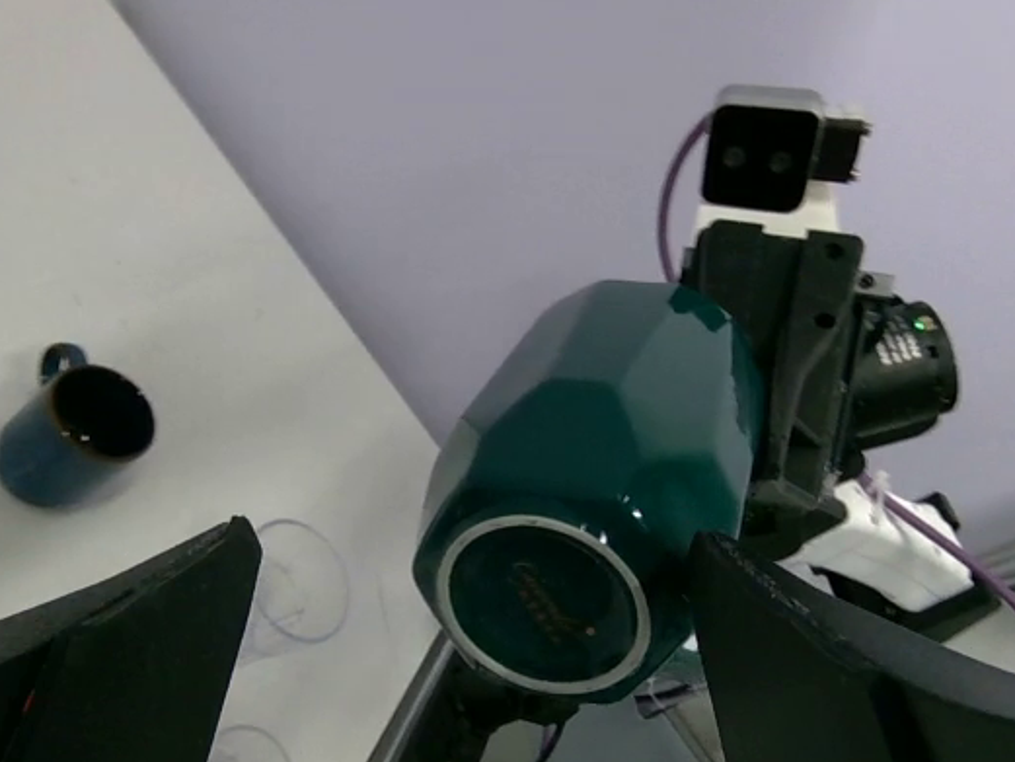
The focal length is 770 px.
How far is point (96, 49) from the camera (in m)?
0.703
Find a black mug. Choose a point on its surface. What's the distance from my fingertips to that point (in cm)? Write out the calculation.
Where the fingertips would meet: pixel (469, 542), depth ≈ 14.9 cm
Black mug: pixel (49, 470), depth ≈ 43.0 cm
Forward = object depth − fingertip depth = 43.0 − 14.9 = 28.1 cm
Right of the fingertips ≈ -25.0 cm
Down from the fingertips ≈ -0.7 cm
Distance = √(forward² + right² + down²) = √(28.1² + (-25.0)² + (-0.7)²) = 37.6 cm
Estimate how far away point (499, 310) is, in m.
0.835
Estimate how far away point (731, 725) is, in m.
0.123
